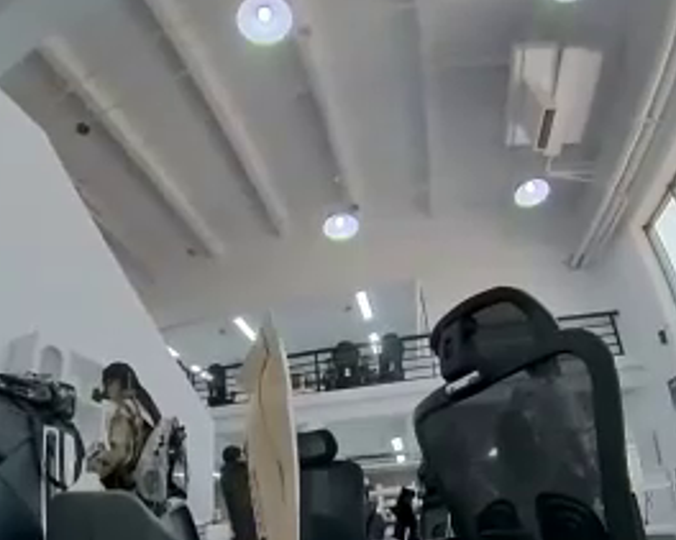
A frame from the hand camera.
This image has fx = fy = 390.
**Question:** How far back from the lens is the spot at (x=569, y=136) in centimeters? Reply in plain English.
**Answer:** About 483 cm.

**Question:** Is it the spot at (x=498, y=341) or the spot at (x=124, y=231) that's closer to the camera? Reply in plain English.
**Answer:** The spot at (x=498, y=341) is nearer the lens.

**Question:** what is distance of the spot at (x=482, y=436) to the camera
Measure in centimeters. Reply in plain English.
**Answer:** I'd say 70 cm.

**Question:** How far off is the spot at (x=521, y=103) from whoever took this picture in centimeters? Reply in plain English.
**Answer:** Its depth is about 474 cm.

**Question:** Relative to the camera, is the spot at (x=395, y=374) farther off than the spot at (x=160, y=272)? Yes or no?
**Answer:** No.

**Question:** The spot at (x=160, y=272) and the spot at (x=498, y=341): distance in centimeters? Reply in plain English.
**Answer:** It's about 712 cm.

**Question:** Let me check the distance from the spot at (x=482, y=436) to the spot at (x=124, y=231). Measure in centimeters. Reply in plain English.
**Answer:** Close to 676 cm.

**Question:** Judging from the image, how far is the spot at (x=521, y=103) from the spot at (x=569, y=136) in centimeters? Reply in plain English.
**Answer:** My estimate is 76 cm.

